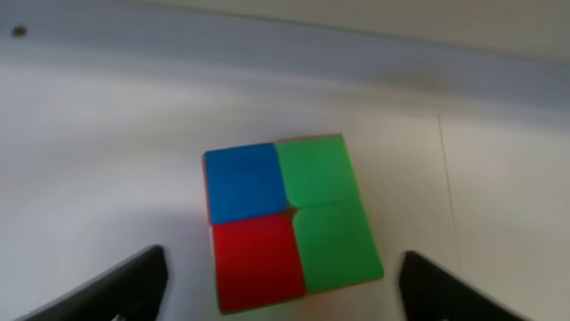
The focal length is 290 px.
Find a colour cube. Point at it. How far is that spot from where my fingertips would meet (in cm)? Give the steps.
Where the fingertips would meet: at (284, 253), depth ≈ 9.9 cm
Colour cube: at (294, 242), depth ≈ 9.4 cm
Ahead = object depth - fingertip depth = 9.4 - 9.9 = -0.5 cm
Right of the fingertips ≈ 0.3 cm
Down from the fingertips ≈ -0.5 cm
Distance = sqrt(ahead^2 + right^2 + down^2) = sqrt((-0.5)^2 + 0.3^2 + (-0.5)^2) = 0.8 cm
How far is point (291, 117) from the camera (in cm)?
17.3
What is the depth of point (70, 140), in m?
0.153
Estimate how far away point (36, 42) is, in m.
0.174
